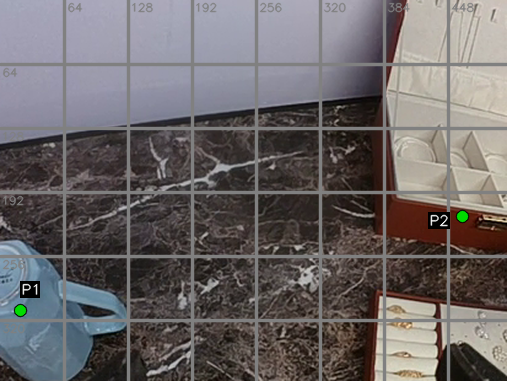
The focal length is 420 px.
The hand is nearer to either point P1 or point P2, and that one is point P1.
